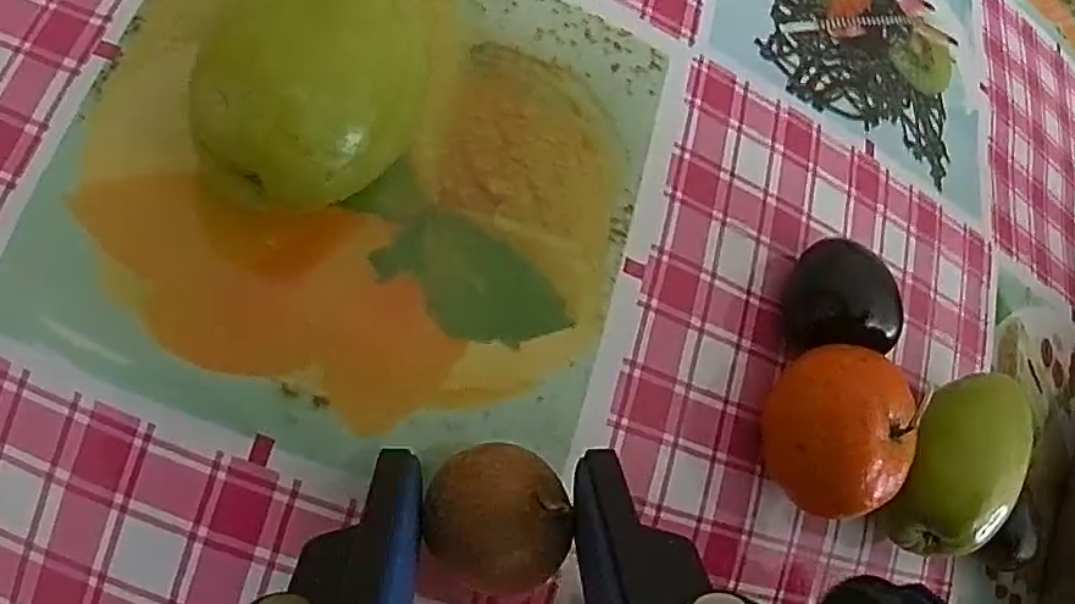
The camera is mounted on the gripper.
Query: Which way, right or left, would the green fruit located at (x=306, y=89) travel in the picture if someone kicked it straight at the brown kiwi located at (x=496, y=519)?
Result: Right
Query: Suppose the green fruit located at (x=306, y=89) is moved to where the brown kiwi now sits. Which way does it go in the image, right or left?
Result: Right
